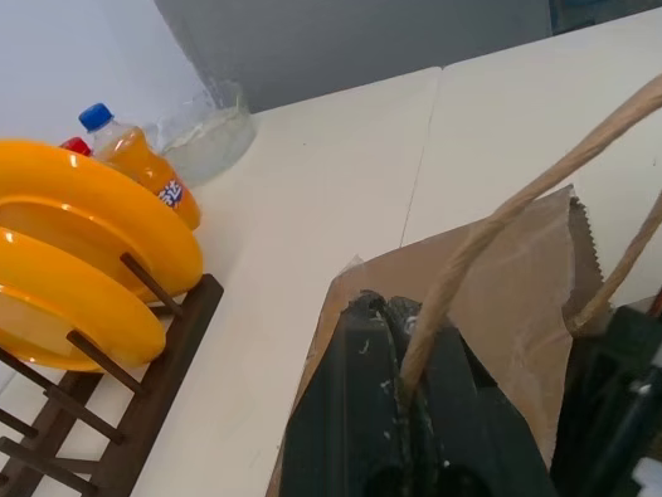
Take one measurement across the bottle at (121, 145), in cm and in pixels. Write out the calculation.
True span ≈ 14.2 cm
Endpoints: (79, 115), (194, 199)
Span in the image = √((194 − 79)² + (199 − 115)²) = 142 px
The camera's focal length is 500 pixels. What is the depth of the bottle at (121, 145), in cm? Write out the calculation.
Distance = focal length × true span / span in the image = 500 × 14.2 / 142 = 50.0 cm
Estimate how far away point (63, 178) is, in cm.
33.6
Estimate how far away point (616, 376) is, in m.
0.148
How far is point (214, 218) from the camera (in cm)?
56.0
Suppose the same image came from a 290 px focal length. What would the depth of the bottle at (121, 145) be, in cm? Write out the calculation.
Distance = focal length × true span / span in the image = 290 × 14.2 / 142 = 29.0 cm
